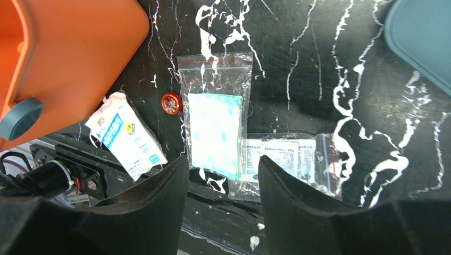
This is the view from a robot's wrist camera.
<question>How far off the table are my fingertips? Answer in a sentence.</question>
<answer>The drop is 10.3 centimeters.</answer>
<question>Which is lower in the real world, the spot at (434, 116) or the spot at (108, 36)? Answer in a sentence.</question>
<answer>It's the spot at (434, 116).</answer>
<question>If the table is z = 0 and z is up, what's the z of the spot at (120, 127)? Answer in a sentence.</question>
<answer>It's 2.3 centimeters up.</answer>
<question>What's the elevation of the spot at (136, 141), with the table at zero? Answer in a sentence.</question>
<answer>Its height is 2.3 centimeters.</answer>
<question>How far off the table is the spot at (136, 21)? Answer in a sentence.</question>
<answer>It's 2.2 centimeters up.</answer>
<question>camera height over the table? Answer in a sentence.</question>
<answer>The camera is at 21.9 centimeters.</answer>
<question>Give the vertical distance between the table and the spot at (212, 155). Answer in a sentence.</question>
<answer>Its height is 1.9 centimeters.</answer>
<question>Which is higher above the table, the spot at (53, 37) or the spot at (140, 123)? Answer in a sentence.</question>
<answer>The spot at (53, 37) is higher.</answer>
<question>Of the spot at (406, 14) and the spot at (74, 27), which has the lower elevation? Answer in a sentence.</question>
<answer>It's the spot at (406, 14).</answer>
